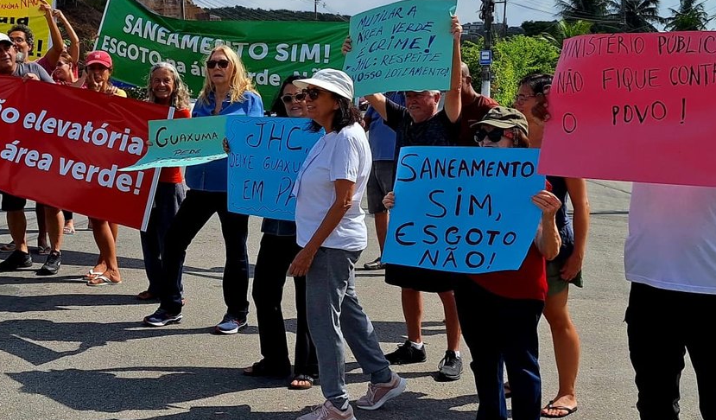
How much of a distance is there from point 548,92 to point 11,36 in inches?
242

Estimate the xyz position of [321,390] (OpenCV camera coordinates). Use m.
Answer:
(-0.20, 0.97, 4.53)

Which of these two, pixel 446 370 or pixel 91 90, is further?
pixel 91 90

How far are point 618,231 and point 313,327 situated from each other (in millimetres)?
8219

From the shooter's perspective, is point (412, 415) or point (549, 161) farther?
point (412, 415)

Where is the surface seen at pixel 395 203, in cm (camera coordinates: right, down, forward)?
(18, -3, 402)

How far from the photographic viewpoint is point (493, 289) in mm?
3750

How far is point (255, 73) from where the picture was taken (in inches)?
366

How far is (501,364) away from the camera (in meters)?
3.91

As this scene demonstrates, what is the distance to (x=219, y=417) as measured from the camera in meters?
4.32

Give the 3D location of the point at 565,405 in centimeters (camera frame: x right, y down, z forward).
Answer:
(110, 104, 451)

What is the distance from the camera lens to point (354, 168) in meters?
4.03

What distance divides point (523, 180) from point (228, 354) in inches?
100

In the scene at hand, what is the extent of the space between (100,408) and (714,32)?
335 cm

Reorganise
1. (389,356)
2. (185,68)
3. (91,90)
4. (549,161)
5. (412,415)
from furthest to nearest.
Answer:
(185,68)
(91,90)
(389,356)
(412,415)
(549,161)

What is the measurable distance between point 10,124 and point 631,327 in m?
5.41

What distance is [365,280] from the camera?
25.5 ft

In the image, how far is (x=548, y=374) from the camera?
516 cm

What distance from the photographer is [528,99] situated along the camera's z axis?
13.8 ft

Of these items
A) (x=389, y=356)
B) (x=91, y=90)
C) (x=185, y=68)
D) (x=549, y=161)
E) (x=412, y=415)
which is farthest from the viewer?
(x=185, y=68)

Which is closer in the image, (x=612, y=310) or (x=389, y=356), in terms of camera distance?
(x=389, y=356)

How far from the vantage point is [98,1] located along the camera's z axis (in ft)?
212

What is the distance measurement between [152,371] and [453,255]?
2172 millimetres
